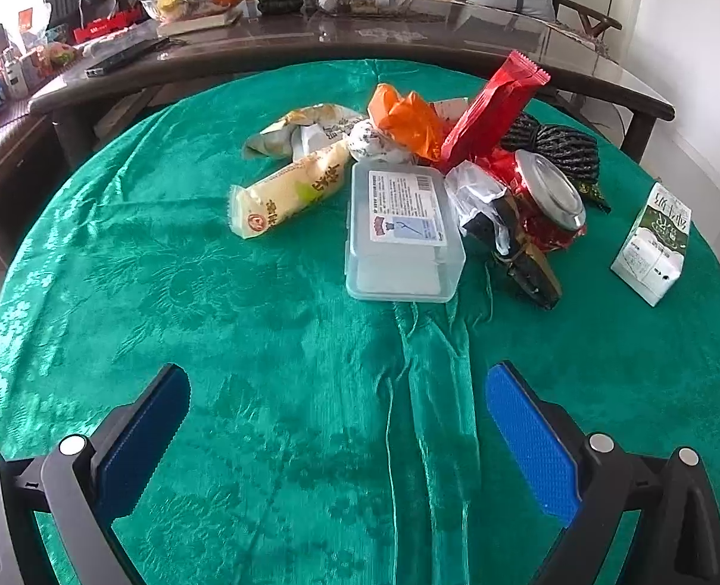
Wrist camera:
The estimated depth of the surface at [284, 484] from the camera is 0.136 m.
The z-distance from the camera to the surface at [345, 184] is 0.255 m.
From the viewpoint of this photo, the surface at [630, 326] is 0.195 m away.
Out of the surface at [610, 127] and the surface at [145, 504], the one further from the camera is the surface at [610, 127].
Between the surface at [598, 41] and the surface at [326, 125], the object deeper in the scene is the surface at [598, 41].
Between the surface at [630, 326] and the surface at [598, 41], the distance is 1.936 m.
